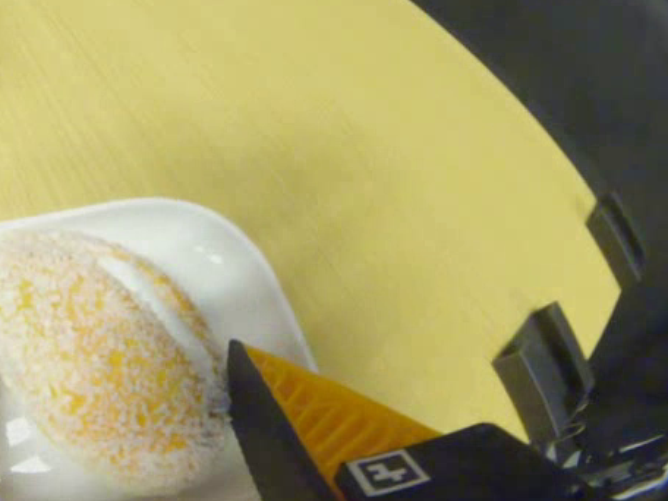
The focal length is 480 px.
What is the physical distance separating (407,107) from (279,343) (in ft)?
0.620

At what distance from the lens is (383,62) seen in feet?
0.982

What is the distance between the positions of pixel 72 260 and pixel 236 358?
0.061 metres

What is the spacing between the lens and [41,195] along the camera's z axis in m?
0.160

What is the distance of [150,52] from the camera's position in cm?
21.6

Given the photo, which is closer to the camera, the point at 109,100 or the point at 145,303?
the point at 145,303

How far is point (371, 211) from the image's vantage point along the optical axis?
0.784ft

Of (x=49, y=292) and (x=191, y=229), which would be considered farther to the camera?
(x=191, y=229)

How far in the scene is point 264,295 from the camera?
18.3cm

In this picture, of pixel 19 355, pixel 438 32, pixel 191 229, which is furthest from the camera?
pixel 438 32

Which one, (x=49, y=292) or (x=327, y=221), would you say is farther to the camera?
(x=327, y=221)

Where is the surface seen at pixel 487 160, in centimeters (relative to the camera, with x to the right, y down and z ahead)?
(10.8, -6.1, 31.0)

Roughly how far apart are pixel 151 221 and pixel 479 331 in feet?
0.604

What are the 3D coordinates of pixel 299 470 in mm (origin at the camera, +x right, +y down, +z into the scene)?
(-2, 52, 91)

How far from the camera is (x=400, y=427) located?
113 millimetres

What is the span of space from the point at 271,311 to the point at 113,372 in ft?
0.255

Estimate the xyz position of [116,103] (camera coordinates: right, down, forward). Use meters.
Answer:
(-0.097, -0.078, 0.193)

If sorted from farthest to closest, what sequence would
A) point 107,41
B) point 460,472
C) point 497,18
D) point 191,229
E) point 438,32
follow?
point 497,18
point 438,32
point 107,41
point 191,229
point 460,472

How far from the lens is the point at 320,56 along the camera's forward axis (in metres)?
0.273

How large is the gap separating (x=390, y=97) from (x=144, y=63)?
151 millimetres

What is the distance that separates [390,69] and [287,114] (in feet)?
0.341

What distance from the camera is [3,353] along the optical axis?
0.359 ft

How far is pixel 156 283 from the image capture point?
5.11 inches
